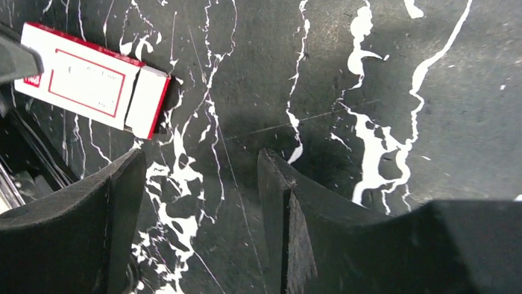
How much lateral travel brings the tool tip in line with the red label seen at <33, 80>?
Left by 0.096 m.
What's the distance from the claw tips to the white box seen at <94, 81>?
About 0.078 m.
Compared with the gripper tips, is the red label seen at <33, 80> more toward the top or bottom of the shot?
Top.
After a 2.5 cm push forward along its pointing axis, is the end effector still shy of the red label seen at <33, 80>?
Yes.
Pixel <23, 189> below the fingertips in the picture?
Yes.
